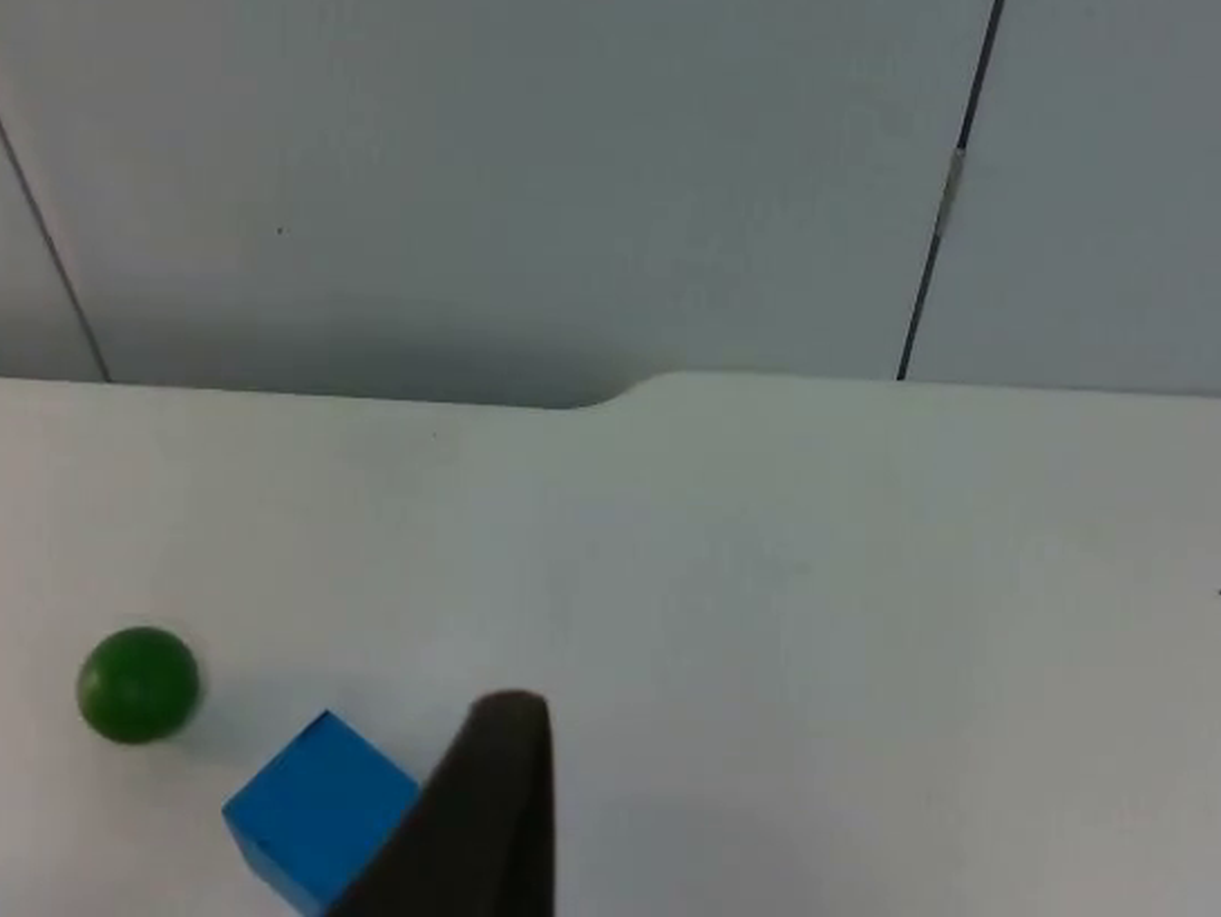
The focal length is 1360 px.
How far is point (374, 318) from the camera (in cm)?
66.8
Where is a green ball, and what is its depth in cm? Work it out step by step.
Location: (137, 683)
Endpoints: (138, 627), (138, 743)
Apparent span = 743 − 627 = 116 px
True span ≈ 4.4 cm
Distance from the camera = focal length × true span / apparent span = 1360 × 4.4 / 116 = 51.6 cm
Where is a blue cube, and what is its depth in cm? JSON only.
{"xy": [323, 810], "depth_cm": 47.0}
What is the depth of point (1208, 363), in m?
0.650
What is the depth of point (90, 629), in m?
0.583
